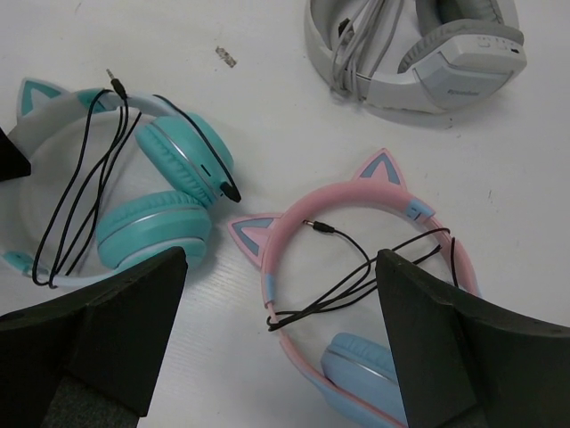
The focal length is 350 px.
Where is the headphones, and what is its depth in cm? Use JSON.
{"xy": [468, 55], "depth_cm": 30.1}
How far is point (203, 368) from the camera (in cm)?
29.1
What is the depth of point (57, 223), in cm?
31.4
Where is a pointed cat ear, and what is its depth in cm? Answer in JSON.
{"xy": [250, 232], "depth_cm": 30.4}
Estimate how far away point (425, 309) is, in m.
0.094
